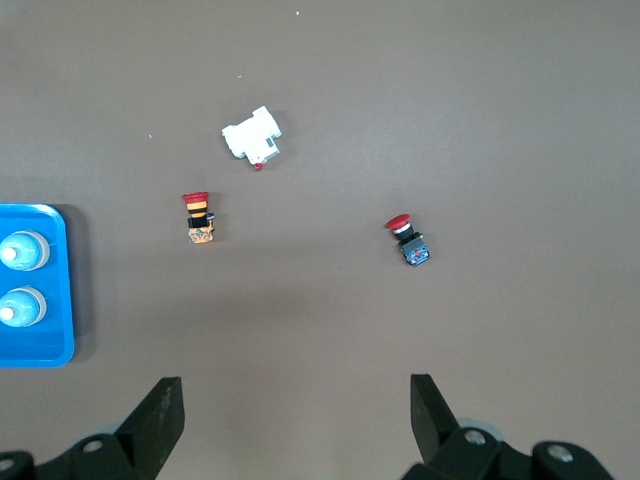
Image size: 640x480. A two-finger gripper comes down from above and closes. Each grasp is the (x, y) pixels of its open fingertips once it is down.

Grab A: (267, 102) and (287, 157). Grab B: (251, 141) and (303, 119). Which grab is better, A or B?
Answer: A

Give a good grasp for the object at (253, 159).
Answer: [[243, 164], [278, 116]]

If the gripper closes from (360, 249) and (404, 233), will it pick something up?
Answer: No

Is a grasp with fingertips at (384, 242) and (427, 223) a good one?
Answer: Yes

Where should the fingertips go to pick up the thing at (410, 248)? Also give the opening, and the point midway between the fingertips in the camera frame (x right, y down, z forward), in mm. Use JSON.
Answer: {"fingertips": [[391, 247], [424, 230]], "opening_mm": 57, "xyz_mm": [136, -4, 613]}

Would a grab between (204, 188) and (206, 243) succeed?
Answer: Yes

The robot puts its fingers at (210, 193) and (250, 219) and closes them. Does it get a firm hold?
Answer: No

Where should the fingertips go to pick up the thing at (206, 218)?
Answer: [[185, 218], [220, 215]]

